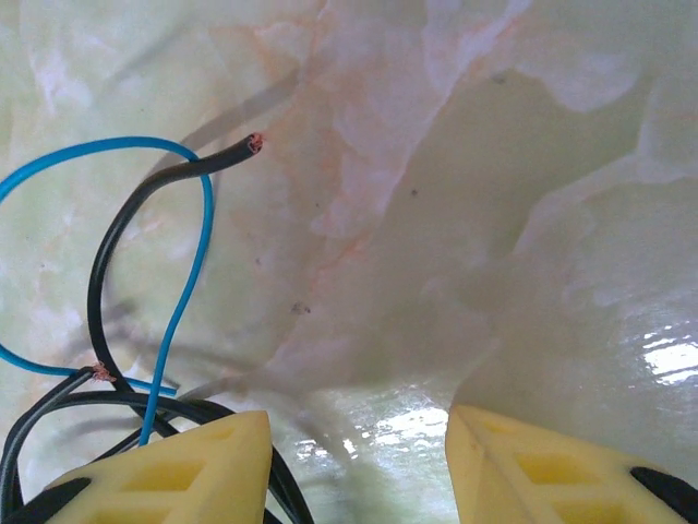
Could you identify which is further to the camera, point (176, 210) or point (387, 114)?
point (176, 210)

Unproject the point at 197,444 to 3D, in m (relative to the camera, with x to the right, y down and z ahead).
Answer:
(-0.027, 0.032, 0.075)

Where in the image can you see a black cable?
(115, 230)

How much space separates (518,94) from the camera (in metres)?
0.074

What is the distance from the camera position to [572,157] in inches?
2.92

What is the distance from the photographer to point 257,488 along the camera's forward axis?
0.272 ft

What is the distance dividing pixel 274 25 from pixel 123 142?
0.154 feet

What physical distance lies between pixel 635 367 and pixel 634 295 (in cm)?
1.4

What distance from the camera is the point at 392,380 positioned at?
9.6 cm

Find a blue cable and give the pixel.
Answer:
[194,273]

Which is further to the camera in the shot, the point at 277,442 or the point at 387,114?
the point at 277,442

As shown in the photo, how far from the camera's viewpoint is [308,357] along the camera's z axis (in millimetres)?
101

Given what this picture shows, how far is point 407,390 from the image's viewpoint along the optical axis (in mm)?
95

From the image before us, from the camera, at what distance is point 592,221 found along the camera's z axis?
0.248ft

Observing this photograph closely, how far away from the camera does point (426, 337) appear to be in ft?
0.298

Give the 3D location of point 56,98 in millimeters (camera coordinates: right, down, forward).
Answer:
(-74, -41, 105)

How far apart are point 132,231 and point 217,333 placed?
3.4 cm

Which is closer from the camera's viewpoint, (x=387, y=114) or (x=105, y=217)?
(x=387, y=114)

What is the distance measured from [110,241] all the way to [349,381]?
2.77 inches
